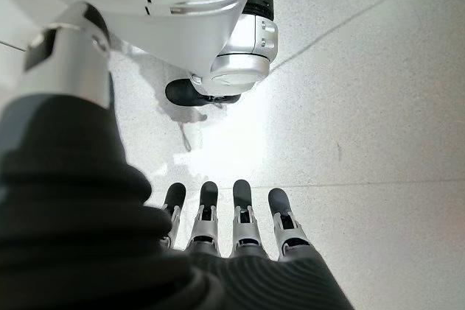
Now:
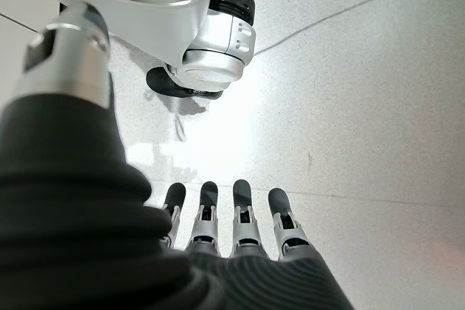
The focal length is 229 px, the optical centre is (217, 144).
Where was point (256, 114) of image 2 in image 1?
[276, 111]
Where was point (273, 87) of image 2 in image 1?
[291, 81]
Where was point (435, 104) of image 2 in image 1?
[463, 74]
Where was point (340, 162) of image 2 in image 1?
[371, 147]
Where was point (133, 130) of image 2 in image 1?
[158, 144]
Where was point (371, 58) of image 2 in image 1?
[388, 36]
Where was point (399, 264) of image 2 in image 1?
[448, 245]
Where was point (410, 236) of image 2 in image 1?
[456, 215]
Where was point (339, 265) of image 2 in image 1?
[385, 254]
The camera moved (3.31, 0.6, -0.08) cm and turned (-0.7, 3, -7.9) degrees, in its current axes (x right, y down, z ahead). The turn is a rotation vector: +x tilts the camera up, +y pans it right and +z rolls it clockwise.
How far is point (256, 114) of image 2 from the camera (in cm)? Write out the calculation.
In image 1: (276, 111)
Lens distortion: small
Corrected for the turn = (276, 111) rotated by (0.7, -3, 7.9) degrees = (268, 116)
Disparity in x = 268 - 256 = 12 px
Pixels from centre = 268 - 217 = 51 px
Depth = (focal length * move right - pixels from centre * move ahead) / disparity = (229 * 3.31 - 51 * (-0.08)) / 12 = (757.99 - (-4.08)) / 12 = 762.07 / 12 = 63.5 cm
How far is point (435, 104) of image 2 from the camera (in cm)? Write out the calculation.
In image 1: (463, 74)
Lens distortion: too large to triangulate
Depth: about 68.9 cm
